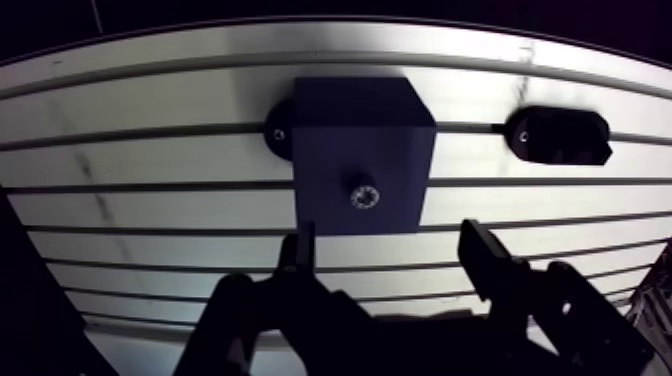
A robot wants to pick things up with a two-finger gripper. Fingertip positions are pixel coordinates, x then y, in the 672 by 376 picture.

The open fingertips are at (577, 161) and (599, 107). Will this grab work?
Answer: Yes

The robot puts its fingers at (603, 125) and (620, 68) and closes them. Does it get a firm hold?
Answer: No

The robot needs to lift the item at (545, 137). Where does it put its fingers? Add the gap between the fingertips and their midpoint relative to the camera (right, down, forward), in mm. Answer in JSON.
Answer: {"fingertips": [[548, 169], [583, 94]], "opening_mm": 71, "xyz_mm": [193, -46, 257]}

